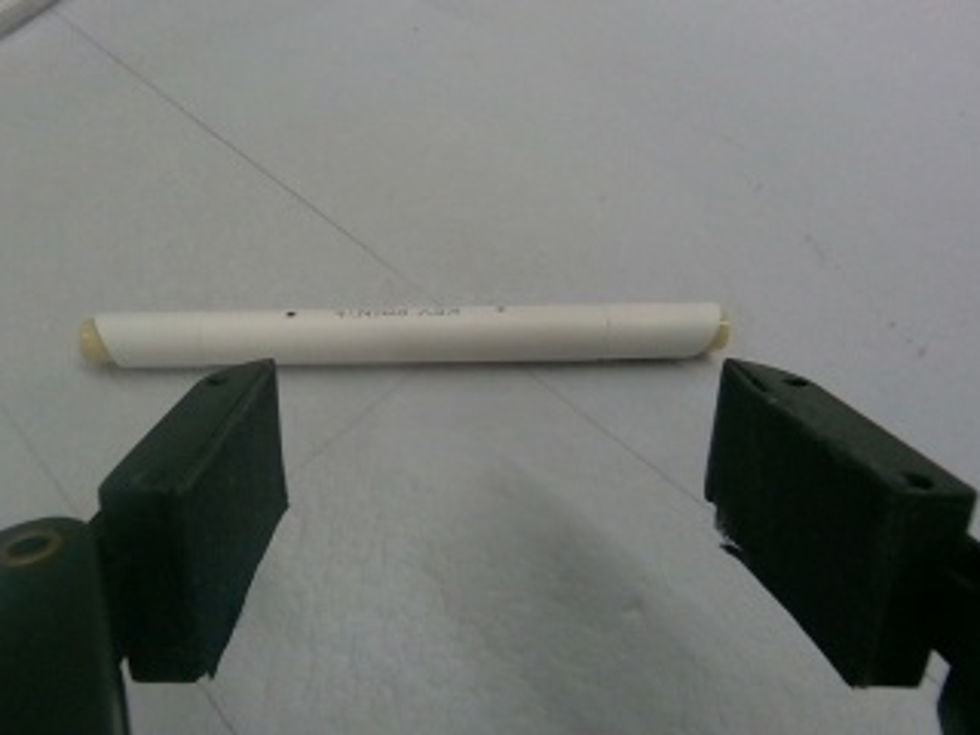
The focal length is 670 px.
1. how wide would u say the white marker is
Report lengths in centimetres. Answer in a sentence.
A gripper closing on the white marker needs an opening of about 1.2cm.
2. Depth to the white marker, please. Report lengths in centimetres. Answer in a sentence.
The z-distance from the camera to the white marker is 15.1cm.
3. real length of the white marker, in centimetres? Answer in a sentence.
The longest visible dimension of the white marker is 14.9cm.
